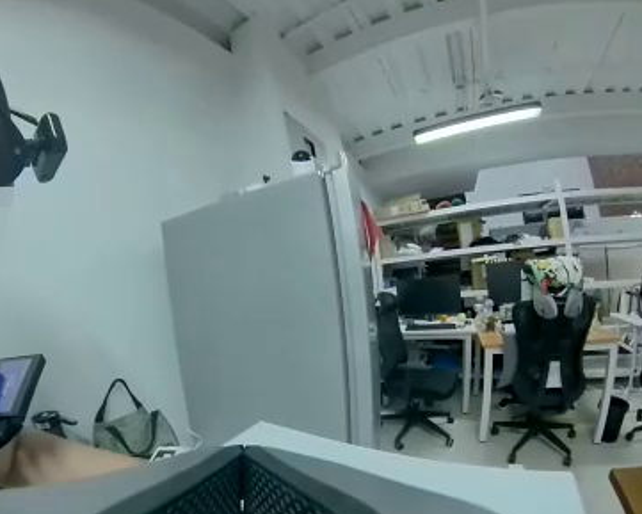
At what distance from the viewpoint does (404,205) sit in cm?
282.9

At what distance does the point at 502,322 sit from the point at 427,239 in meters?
1.675

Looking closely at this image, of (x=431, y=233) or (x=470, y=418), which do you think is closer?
(x=470, y=418)

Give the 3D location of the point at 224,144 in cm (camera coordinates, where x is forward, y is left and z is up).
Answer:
(121.3, 42.7, 54.5)

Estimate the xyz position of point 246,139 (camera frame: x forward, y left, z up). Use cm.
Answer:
(133.5, 35.5, 61.2)

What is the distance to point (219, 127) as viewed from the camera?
1.203 meters

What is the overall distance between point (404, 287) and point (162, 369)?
2.339 meters

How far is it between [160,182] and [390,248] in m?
2.524

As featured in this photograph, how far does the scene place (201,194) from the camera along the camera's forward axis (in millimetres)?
1028

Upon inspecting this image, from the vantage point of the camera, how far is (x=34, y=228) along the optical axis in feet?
1.499

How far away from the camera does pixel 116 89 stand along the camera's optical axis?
0.742 meters

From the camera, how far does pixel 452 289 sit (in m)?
2.432

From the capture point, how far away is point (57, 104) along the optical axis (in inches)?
21.54

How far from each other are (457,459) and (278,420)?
63.75 inches

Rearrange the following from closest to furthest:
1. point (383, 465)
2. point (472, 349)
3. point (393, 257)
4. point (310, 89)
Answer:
point (383, 465) → point (310, 89) → point (472, 349) → point (393, 257)

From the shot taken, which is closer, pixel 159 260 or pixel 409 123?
pixel 159 260

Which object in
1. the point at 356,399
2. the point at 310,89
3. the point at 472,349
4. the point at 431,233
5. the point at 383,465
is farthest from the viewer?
the point at 431,233

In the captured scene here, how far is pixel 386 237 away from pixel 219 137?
86.85 inches

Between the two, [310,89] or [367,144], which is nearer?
[310,89]

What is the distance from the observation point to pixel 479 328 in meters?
2.105

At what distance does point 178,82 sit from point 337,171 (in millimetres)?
970

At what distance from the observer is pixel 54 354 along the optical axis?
1.410 ft

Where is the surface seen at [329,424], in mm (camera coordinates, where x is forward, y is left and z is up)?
(557, -36, -382)
